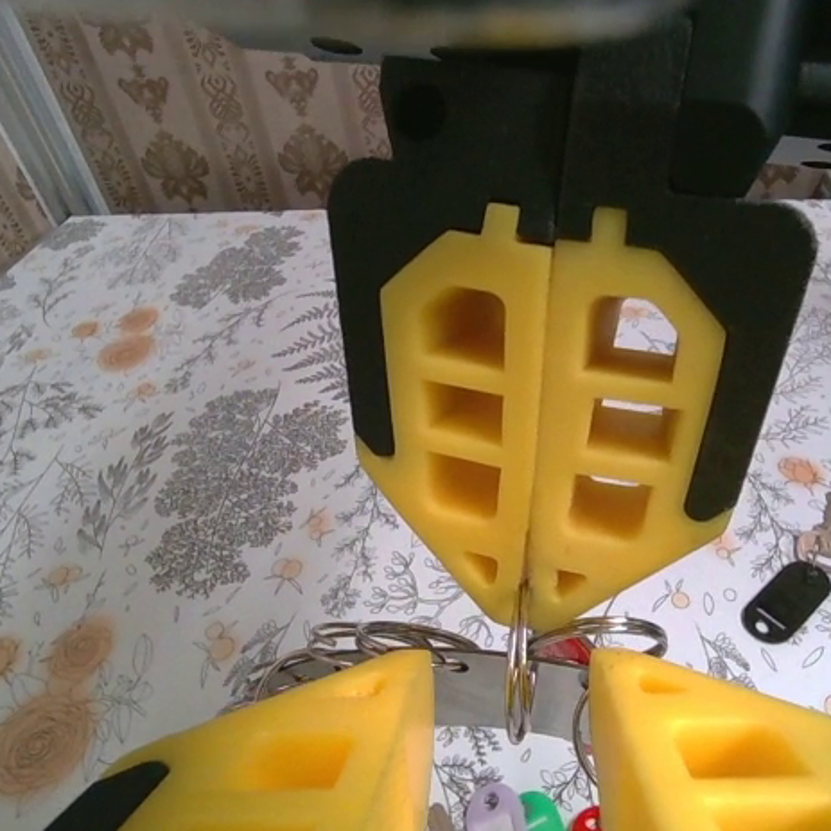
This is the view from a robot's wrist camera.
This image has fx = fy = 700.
- Tapping the black tag seen at column 797, row 591 on its left edge sends it which way, away from the centre or toward the centre of the image?
- away from the centre
- If you number the objects in this photo along a horizontal line so that the red tag seen at column 586, row 826 gets a larger number than the black tag seen at column 797, row 591, do you start counting from the left or right?
- right
- If I add a logo on one half, which half makes it overlap the red tag seen at column 586, row 826, right or left?
- right
